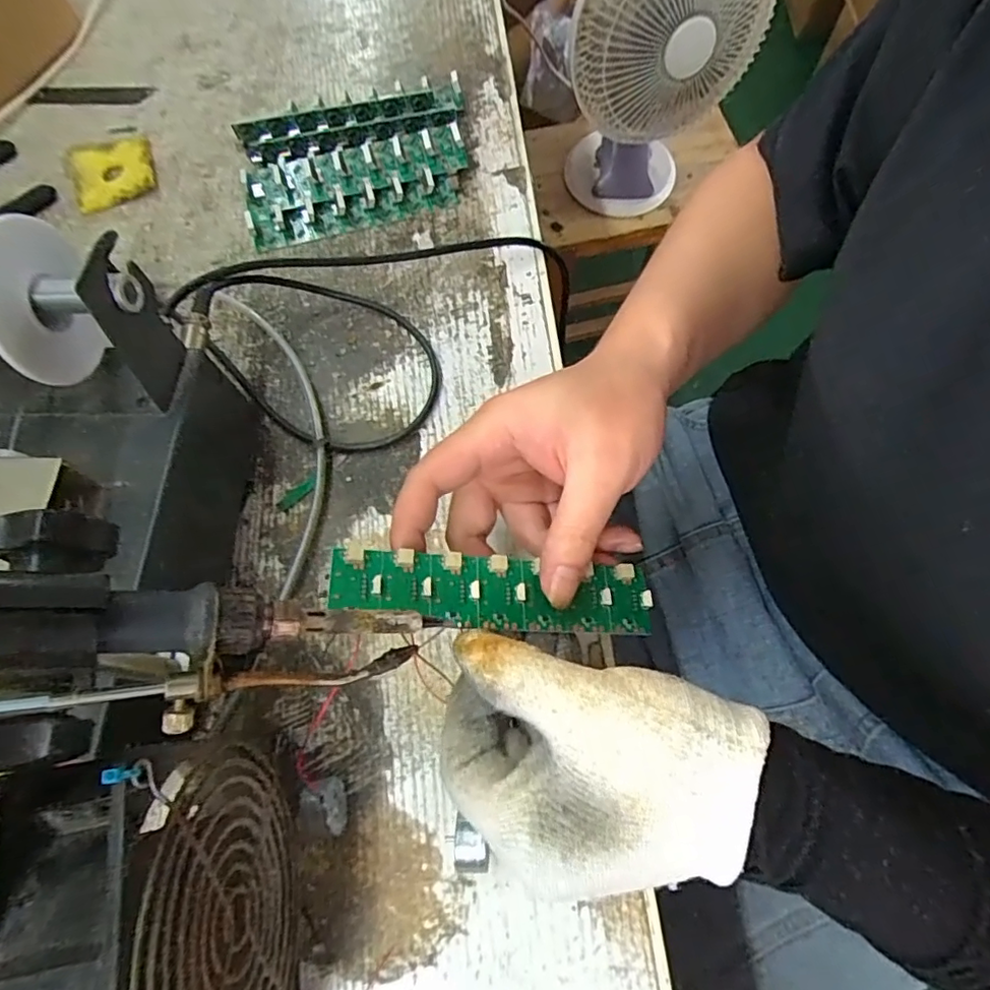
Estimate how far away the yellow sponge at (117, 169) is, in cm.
41.2
